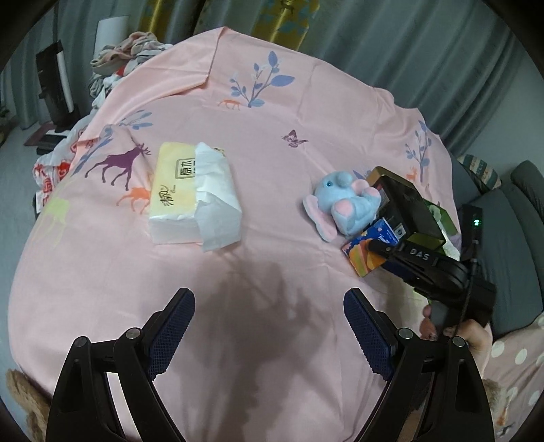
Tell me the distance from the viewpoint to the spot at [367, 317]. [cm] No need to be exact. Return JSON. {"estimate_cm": 8}
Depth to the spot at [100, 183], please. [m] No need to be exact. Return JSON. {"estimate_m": 0.21}
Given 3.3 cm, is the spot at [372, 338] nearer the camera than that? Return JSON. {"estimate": false}
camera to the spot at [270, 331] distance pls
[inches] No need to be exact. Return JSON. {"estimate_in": 8}
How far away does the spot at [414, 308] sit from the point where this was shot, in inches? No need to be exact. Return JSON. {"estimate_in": 11}
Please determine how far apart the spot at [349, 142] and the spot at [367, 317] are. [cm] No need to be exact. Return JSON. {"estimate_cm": 59}
